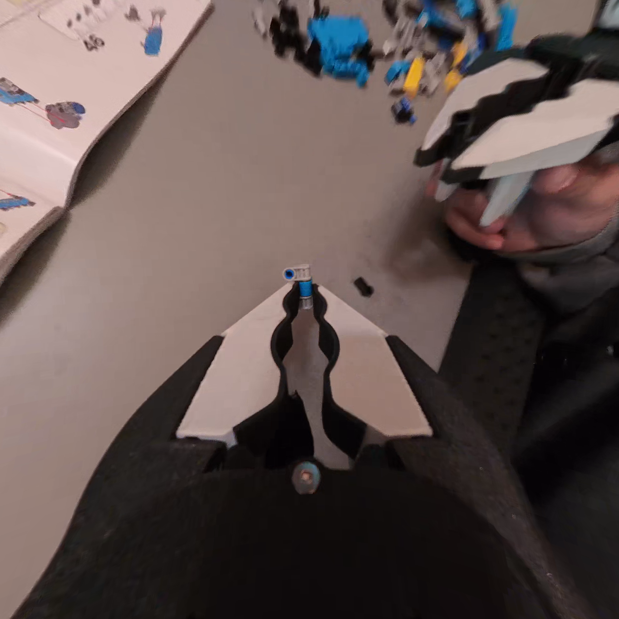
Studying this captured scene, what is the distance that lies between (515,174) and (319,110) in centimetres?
16.4

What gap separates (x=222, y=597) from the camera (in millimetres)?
38

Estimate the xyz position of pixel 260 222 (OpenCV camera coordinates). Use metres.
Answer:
(-0.035, -0.062, 0.184)

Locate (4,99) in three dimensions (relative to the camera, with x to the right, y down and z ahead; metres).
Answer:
(-0.146, -0.101, 0.125)

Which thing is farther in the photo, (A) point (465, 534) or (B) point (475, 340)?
(B) point (475, 340)

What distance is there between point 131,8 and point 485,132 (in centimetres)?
22.5

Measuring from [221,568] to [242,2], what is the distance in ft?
1.034

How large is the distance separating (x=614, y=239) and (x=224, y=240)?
303mm

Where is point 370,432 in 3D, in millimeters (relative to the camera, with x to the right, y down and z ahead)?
(15, 31, 65)

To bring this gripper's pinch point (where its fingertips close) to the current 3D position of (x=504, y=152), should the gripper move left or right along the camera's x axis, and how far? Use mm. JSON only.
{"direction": "right", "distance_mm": 72}

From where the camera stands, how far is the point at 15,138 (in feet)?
0.415

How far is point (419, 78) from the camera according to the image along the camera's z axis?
252mm

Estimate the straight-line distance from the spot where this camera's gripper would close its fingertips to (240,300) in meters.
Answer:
0.051

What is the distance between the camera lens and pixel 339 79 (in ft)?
0.735

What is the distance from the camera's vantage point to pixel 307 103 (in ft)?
0.686

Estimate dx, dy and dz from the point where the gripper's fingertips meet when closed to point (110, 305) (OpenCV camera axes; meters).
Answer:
(-0.112, 0.012, -0.007)

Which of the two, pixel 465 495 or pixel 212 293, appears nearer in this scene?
pixel 465 495

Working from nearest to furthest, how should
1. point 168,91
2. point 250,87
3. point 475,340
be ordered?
1. point 168,91
2. point 250,87
3. point 475,340

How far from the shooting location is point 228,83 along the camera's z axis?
0.185m

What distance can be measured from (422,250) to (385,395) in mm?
204

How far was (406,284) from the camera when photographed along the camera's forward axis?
230mm

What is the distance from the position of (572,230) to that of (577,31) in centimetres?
52.9

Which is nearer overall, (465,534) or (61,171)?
(465,534)

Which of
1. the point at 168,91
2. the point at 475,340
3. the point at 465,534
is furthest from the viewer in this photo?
the point at 475,340

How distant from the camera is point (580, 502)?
21.0cm

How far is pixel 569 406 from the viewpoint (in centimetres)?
24.0

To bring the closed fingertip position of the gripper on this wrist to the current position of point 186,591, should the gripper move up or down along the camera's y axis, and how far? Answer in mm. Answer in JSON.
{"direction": "down", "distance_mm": 56}
